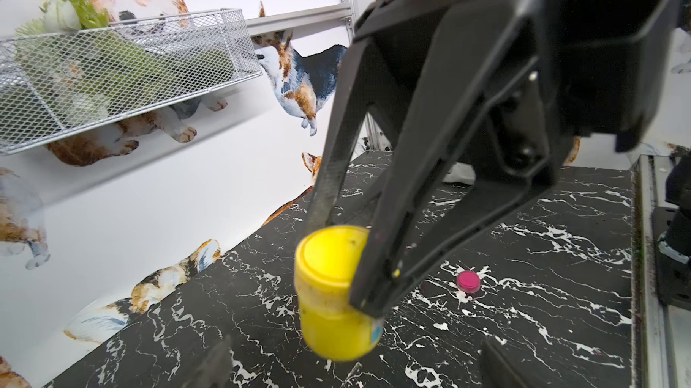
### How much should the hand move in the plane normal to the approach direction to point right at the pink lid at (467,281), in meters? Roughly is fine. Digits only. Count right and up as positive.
[0.17, -0.18]

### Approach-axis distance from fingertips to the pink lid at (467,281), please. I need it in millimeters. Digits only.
241

